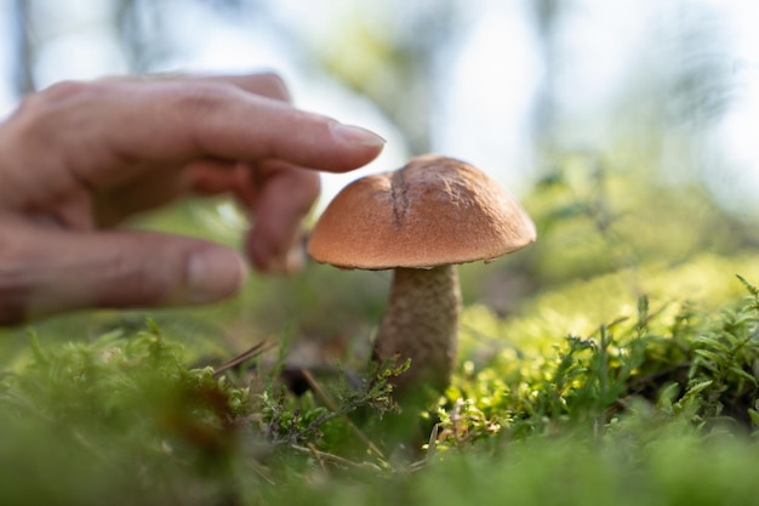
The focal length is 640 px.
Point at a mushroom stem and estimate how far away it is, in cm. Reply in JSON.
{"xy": [421, 325], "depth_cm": 18.7}
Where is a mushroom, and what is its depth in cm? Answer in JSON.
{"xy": [420, 251], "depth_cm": 15.4}
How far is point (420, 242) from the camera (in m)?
0.155
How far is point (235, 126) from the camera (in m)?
0.206
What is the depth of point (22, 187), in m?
0.218
